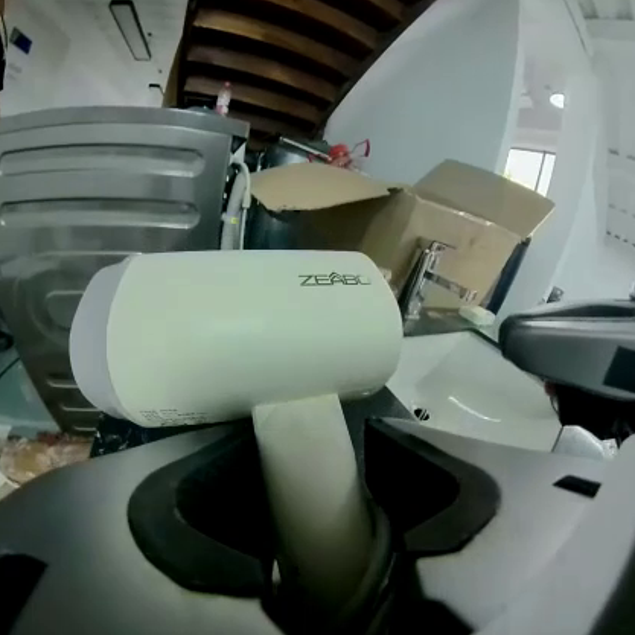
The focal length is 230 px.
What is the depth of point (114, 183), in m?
0.290
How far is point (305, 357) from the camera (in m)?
0.091
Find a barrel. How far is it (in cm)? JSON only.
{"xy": [235, 337], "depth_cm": 8.2}
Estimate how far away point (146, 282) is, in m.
0.080
